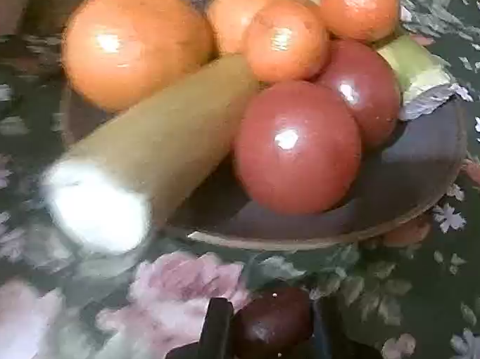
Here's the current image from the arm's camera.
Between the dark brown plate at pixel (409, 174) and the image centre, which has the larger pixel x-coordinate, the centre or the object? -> The object
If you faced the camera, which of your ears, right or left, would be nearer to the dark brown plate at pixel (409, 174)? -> Left
